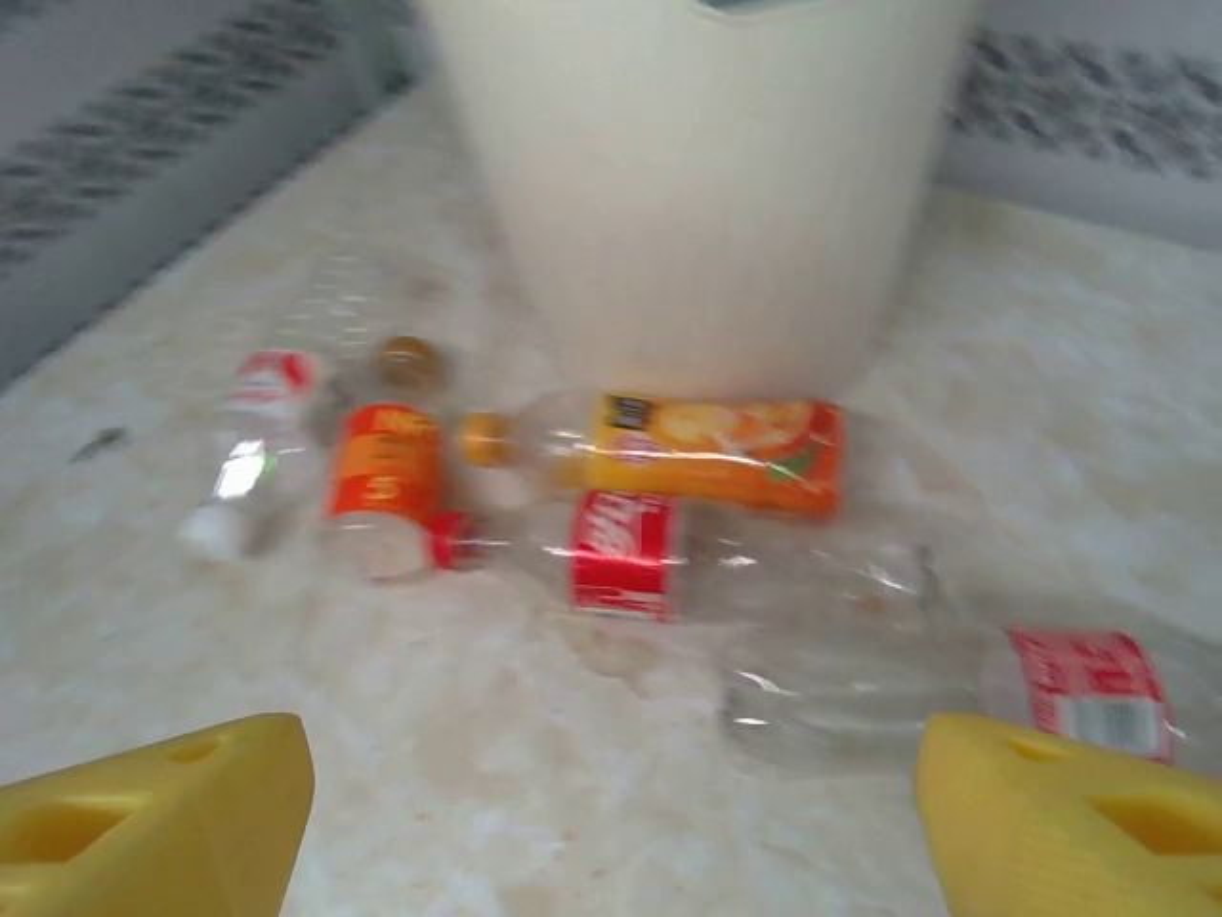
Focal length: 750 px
Q: Confirm or deny: the orange juice bottle at [384, 495] is wider than 3.8 cm.
A: Yes.
Q: Depth estimate for the orange juice bottle at [384, 495], please.
A: 37.6 cm.
